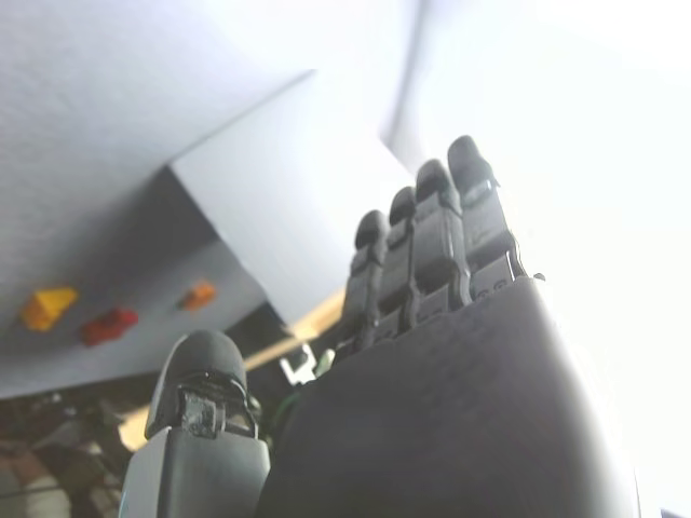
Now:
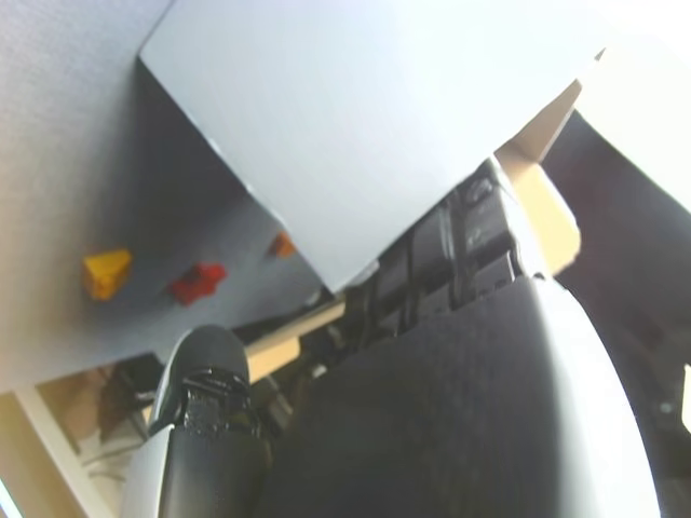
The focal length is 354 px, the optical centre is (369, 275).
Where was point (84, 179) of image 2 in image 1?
[81, 231]
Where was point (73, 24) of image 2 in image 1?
[140, 143]
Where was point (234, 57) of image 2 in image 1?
[242, 186]
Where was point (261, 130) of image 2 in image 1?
[255, 231]
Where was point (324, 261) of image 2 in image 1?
[285, 312]
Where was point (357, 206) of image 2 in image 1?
[310, 283]
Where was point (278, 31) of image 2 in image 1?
[273, 180]
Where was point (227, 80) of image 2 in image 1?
[235, 197]
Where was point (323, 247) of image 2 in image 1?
[286, 304]
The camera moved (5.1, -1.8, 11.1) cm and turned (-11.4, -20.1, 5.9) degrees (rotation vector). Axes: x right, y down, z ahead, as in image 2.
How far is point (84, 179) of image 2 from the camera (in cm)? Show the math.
In image 1: (81, 231)
Lens distortion: small
Corrected for the turn = (81, 231) rotated by (11.4, 20.1, -5.9) degrees = (236, 192)
Disparity in x = 236 - 84 = 152 px
Pixels from centre = 236 - 369 = -133 px
Depth = (focal length * move right - pixels from centre * move ahead) / disparity = (354 * 5.1 - (-133) * 11.1) / 152 = (1805.4 - (-1476.3)) / 152 = 3281.7 / 152 = 21.6 cm
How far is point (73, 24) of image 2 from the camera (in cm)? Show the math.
In image 1: (140, 143)
Lens distortion: too large to triangulate
Estimated depth ≈ 15.2 cm
